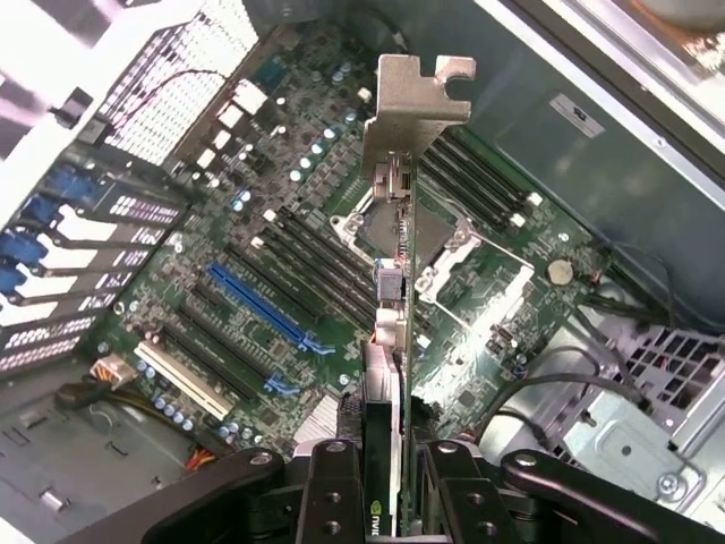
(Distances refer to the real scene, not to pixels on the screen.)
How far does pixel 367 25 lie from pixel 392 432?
0.922 feet

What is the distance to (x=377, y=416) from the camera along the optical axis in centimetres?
13.1

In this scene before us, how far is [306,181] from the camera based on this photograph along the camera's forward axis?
13.55 inches

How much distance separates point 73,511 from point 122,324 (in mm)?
147

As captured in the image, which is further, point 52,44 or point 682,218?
point 52,44

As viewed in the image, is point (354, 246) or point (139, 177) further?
point (354, 246)

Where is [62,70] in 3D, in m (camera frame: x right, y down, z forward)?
(-0.240, -0.166, 0.354)

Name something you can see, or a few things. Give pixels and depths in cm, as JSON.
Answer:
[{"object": "CPU socket", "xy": [453, 255], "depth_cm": 33.6}, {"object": "gpu", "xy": [395, 341], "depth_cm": 15.2}]

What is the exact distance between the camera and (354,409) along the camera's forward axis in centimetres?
14.0

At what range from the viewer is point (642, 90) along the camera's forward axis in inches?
7.68

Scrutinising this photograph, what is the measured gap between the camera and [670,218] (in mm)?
246

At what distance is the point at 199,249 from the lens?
347 mm

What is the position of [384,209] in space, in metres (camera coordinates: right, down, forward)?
(0.018, -0.052, 0.342)

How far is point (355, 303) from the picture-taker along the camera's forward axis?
342mm

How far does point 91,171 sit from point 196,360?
0.531ft

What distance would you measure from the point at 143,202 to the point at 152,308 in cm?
10.5

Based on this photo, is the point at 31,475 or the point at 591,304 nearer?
the point at 31,475

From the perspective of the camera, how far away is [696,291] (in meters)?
0.308
